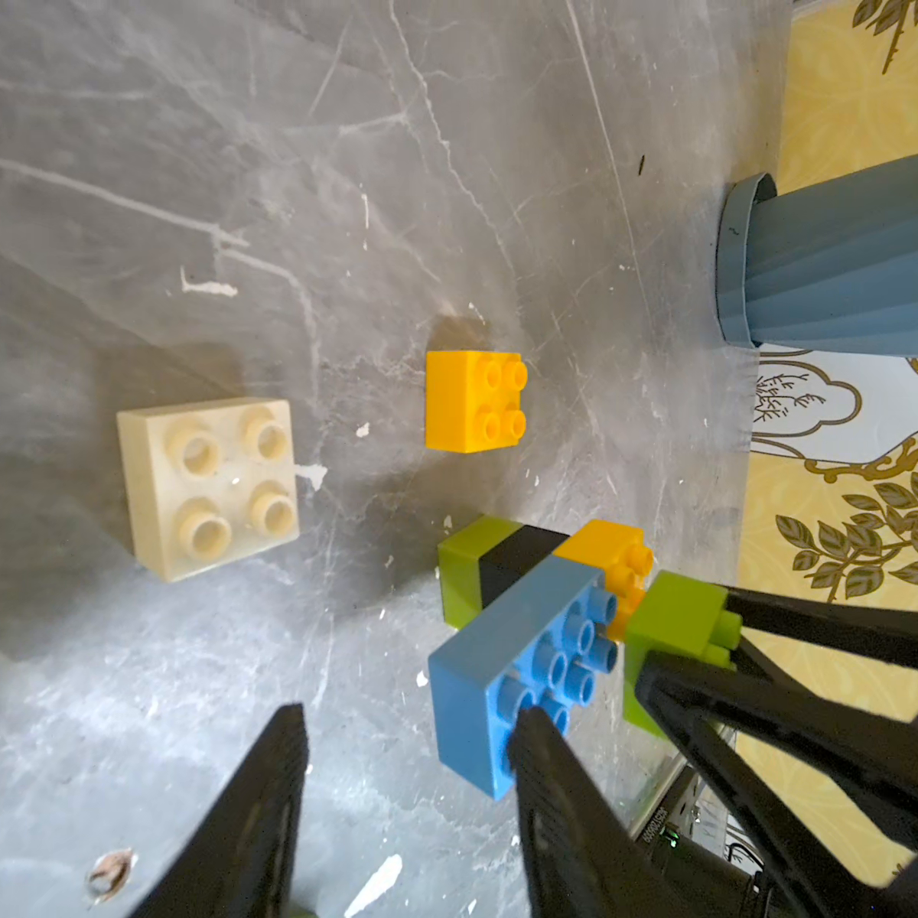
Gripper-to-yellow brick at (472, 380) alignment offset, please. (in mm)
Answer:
23 to the right, 31 up
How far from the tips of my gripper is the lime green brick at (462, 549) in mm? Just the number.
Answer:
94
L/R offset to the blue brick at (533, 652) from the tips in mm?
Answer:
34 to the right
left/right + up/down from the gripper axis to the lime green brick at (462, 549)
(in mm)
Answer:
22 to the right, 26 down
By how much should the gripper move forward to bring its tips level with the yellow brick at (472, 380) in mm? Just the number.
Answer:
96
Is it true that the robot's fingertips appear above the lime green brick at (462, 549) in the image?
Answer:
no
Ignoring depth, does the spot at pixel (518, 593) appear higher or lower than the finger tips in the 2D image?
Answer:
higher
